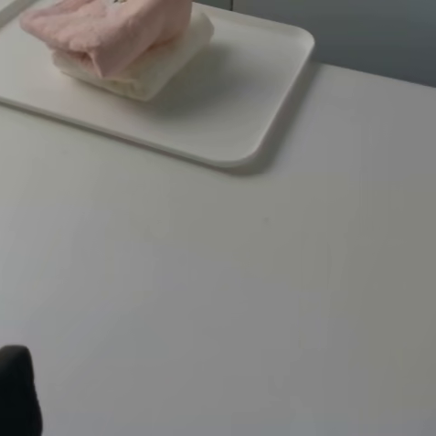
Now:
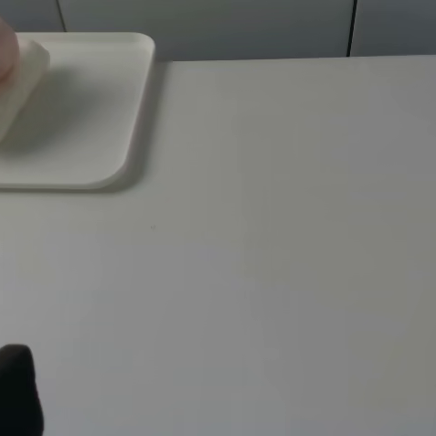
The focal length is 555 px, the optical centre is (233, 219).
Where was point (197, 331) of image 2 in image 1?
[284, 332]
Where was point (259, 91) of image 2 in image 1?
[407, 116]
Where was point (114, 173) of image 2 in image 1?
[244, 157]
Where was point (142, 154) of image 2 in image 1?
[275, 146]
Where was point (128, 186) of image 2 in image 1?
[254, 173]
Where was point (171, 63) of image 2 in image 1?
[324, 66]
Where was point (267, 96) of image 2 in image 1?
[414, 123]
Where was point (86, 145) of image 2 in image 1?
[224, 124]
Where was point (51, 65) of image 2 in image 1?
[213, 40]
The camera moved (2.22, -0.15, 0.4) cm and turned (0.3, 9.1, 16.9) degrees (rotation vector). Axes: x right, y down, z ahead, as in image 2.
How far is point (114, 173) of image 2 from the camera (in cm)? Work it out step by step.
Same point in image 1: (244, 157)
Lens distortion: small
Corrected for the turn = (244, 157) rotated by (-0.3, -9.1, -16.9) degrees = (138, 172)
Disparity in x = 138 - 114 = 24 px
Pixels from centre = 138 - 233 = -95 px
Depth = (focal length · move right - pixels from centre · move ahead) / disparity = (555 · 2.22 - (-95) · 0.4) / 24 = (1232.1 - (-38)) / 24 = 1270.1 / 24 = 52.9 cm
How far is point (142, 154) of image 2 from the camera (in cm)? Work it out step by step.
Same point in image 1: (275, 146)
Lens distortion: small
Corrected for the turn = (275, 146) rotated by (-0.3, -9.1, -16.9) degrees = (165, 153)
Disparity in x = 165 - 142 = 23 px
Pixels from centre = 165 - 233 = -68 px
Depth = (focal length · move right - pixels from centre · move ahead) / disparity = (555 · 2.22 - (-68) · 0.4) / 23 = (1232.1 - (-27.2)) / 23 = 1259.3 / 23 = 54.8 cm
